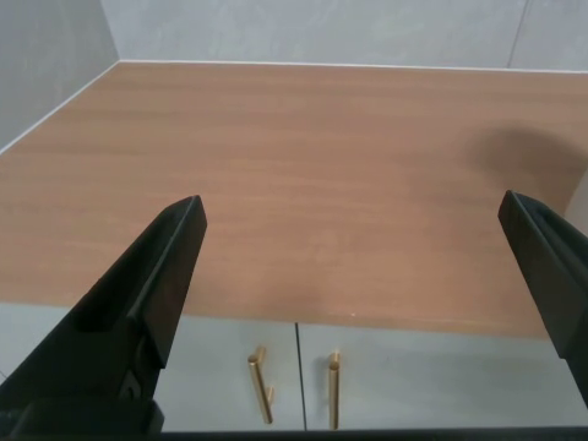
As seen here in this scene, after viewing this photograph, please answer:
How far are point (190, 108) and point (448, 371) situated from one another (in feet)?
1.821

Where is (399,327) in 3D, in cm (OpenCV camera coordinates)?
(9.4, 9.5, 34.6)

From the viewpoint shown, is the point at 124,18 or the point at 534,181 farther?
the point at 124,18

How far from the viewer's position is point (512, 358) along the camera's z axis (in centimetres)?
37.8

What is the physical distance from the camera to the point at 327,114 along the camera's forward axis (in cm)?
65.0

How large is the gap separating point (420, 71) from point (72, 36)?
648mm

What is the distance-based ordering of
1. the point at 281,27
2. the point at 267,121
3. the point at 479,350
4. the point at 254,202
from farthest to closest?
the point at 281,27, the point at 267,121, the point at 254,202, the point at 479,350

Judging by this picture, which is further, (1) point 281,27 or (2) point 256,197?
(1) point 281,27

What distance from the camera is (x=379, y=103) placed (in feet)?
2.231

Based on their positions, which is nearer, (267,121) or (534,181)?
(534,181)

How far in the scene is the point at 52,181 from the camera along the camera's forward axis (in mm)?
524

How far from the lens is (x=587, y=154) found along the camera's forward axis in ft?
1.730

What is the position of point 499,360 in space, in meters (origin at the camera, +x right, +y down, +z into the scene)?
(0.206, 0.141, 0.383)

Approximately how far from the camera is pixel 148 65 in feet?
2.787

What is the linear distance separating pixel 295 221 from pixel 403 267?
130mm

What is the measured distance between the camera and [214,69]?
82.4 cm

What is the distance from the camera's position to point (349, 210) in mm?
457

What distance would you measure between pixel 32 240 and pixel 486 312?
46.1cm

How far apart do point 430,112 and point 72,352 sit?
2.188 ft

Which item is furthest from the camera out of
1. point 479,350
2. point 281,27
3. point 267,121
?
point 281,27

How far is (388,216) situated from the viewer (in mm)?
447

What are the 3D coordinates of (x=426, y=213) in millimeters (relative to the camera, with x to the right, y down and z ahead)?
(153, -8, 449)

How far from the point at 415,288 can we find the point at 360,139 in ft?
0.945
